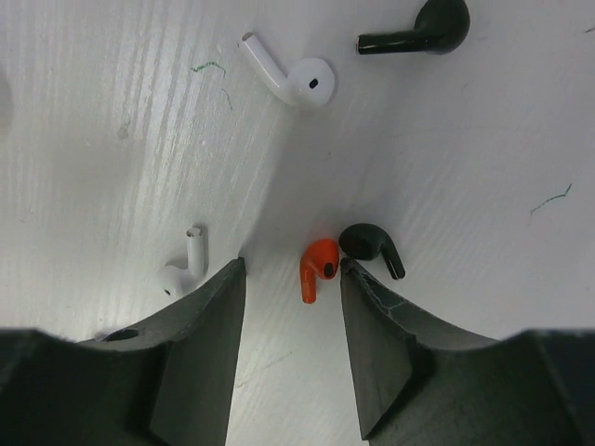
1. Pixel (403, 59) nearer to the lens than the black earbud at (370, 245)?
Yes.
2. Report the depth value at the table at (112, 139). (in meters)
Maybe 0.128 meters.
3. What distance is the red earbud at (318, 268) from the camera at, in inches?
I'd estimate 5.6 inches.
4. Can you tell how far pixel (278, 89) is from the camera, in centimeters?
11.6 centimeters, roughly.
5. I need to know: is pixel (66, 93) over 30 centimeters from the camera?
No.
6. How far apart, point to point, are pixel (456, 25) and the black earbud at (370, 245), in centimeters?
approx 7.6 centimeters
